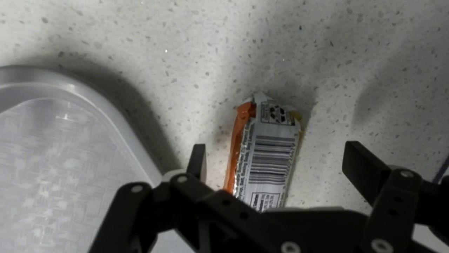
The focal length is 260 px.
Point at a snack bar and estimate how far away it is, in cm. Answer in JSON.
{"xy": [266, 158], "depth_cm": 15.6}
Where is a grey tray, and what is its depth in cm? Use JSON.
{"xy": [69, 158], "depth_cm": 16.8}
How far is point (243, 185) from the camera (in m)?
0.162
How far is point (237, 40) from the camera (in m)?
0.158
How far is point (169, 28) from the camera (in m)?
0.151
